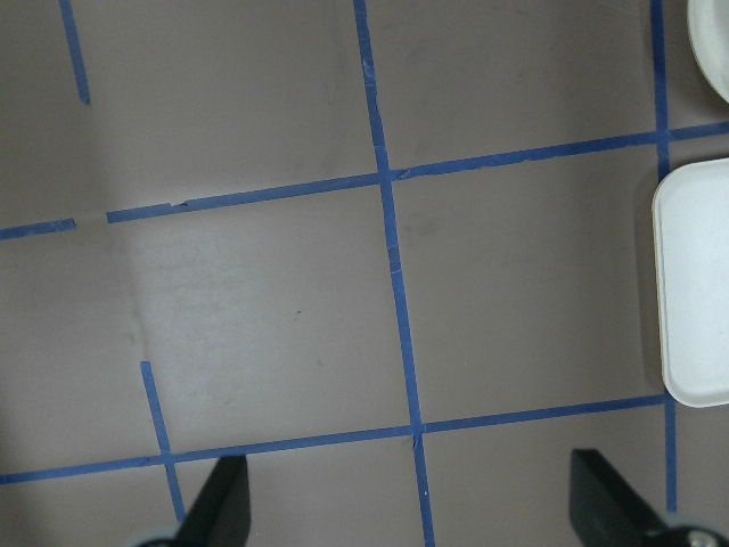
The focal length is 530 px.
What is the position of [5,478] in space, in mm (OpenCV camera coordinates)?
(-365, 207, 531)

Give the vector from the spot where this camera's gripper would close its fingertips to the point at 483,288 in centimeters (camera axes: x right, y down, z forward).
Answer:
(9.3, -4.4, 31.8)

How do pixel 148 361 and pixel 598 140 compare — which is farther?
pixel 148 361

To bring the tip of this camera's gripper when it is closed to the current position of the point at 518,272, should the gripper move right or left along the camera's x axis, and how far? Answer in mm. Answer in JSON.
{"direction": "right", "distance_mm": 124}

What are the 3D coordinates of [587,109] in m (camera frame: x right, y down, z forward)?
(0.185, -0.137, 0.445)

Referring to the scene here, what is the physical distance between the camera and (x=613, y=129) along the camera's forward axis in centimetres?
44.7

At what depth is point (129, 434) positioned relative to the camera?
0.517 meters

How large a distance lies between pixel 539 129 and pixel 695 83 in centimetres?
13.2

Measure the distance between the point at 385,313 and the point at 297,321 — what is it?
0.081 m

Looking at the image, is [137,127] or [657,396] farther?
[657,396]

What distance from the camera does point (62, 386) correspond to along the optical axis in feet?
1.667

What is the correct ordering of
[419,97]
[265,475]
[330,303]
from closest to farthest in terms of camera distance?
[419,97]
[330,303]
[265,475]

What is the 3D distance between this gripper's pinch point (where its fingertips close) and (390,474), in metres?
0.384

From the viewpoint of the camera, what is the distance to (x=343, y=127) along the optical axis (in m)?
0.452

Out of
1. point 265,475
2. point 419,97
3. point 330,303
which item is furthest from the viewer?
point 265,475

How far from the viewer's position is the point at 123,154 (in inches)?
18.16

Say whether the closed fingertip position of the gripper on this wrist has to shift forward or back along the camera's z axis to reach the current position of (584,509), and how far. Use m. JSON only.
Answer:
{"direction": "back", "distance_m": 0.025}

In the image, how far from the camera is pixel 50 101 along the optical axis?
1.488ft

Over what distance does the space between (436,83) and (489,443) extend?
1.097 feet

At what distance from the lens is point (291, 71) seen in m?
0.444

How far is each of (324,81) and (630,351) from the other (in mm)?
365

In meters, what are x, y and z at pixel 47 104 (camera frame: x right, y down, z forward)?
(-0.275, -0.146, 0.454)

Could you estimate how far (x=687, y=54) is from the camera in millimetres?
433

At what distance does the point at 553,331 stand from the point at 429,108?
0.747 ft

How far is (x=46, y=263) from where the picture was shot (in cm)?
48.3

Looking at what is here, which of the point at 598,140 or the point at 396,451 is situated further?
the point at 396,451

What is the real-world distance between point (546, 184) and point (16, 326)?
0.502 m
